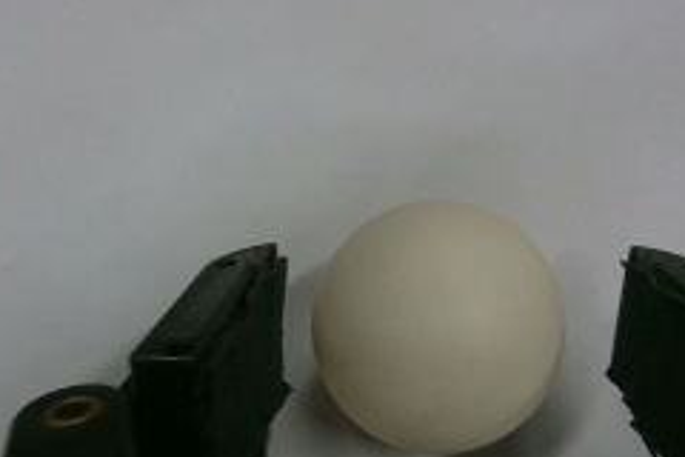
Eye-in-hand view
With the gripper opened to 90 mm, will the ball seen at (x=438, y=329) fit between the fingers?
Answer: Yes
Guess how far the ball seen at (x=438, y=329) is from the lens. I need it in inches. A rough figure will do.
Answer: 3
